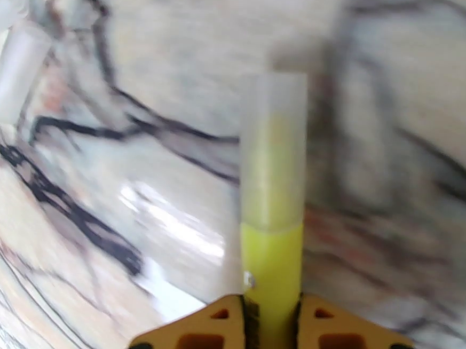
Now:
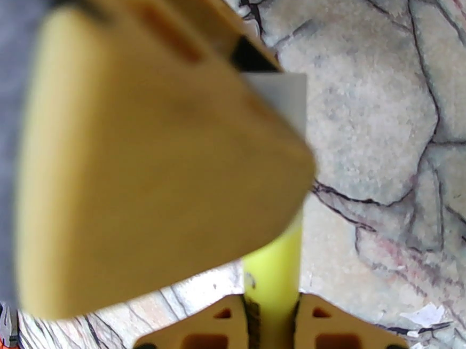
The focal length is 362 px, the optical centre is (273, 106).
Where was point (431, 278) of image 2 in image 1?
[385, 257]
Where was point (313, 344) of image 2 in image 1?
on the gripper
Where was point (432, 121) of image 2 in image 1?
out of view
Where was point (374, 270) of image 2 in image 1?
hidden
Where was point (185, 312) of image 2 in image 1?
[63, 322]
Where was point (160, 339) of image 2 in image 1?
on the gripper
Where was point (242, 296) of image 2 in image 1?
on the gripper
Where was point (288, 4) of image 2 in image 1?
out of view
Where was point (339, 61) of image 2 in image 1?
out of view
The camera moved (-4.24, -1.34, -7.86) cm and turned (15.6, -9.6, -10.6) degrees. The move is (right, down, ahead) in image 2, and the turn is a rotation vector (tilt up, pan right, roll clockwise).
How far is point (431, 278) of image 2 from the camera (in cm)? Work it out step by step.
In image 1: (385, 257)
Lens distortion: too large to triangulate
Depth ≈ 14.8 cm
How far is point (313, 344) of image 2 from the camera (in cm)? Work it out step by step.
In image 1: it moves with the camera, so can't triangulate
Depth ≈ 6.2 cm
